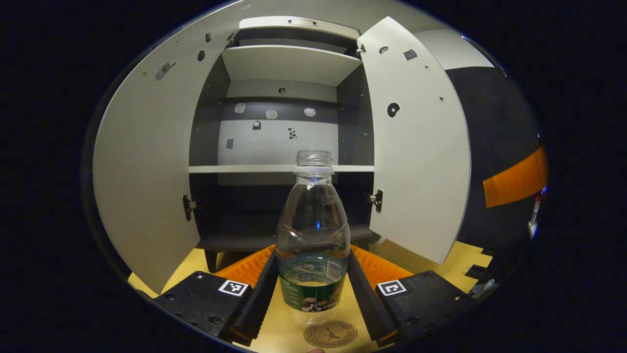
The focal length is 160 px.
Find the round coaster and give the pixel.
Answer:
(330, 334)

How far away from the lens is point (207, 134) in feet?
1.285

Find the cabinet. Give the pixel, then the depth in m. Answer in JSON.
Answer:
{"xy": [289, 63], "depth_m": 0.430}

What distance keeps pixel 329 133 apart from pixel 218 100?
0.475 meters

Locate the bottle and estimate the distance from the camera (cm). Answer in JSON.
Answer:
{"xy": [313, 235], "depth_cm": 10.2}

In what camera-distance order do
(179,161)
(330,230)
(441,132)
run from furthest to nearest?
1. (179,161)
2. (441,132)
3. (330,230)

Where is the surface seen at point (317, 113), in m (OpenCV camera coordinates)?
(0.021, -0.319, 0.611)

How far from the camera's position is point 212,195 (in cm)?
44.1

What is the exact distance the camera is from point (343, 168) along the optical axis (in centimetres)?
36.7

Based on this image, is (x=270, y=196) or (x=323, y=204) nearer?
(x=323, y=204)

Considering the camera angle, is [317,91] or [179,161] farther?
[317,91]

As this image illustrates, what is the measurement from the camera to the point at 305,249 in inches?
3.94

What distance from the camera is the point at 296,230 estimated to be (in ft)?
0.343

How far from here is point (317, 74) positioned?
20.45 inches

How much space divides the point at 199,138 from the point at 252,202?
0.331m

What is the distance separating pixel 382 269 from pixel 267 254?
3.94 inches

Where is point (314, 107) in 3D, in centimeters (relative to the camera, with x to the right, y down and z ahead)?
(1.1, -34.7, 60.5)

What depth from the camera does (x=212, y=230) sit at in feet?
1.156

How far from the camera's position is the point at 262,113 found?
1.806 ft

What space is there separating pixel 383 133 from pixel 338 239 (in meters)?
0.338
